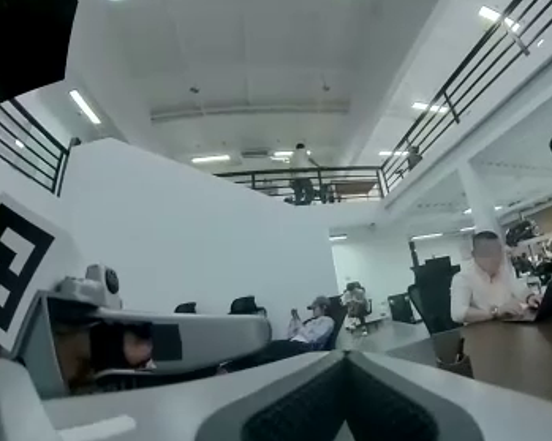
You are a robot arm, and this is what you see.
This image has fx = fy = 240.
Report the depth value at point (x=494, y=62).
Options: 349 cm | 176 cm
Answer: 176 cm
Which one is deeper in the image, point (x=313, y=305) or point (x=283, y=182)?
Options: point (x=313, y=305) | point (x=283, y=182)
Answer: point (x=283, y=182)
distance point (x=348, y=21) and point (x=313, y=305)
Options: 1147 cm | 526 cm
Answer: 526 cm
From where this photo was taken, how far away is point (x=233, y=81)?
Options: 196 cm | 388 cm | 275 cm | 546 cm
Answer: 546 cm
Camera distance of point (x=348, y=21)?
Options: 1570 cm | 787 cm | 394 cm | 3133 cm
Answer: 394 cm
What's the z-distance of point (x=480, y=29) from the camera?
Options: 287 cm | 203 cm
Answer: 287 cm
